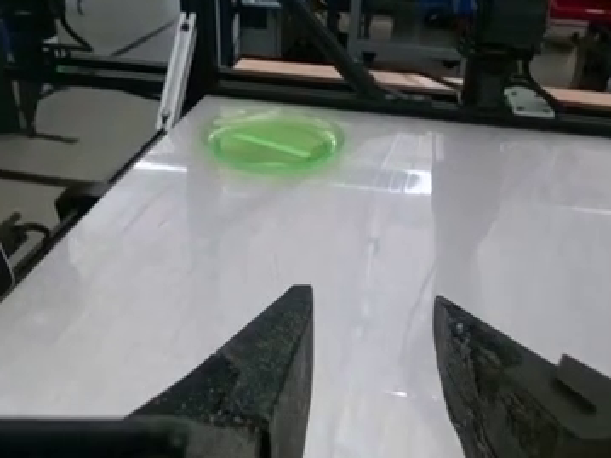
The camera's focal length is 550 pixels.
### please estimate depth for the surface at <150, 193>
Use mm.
About 482 millimetres

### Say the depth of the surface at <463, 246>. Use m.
About 0.442 metres

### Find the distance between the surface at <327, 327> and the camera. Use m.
About 0.358 metres

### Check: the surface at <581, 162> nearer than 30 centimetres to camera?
No

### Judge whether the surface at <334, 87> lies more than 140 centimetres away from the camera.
No

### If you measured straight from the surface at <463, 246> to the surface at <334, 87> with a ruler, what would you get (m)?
About 0.325 metres

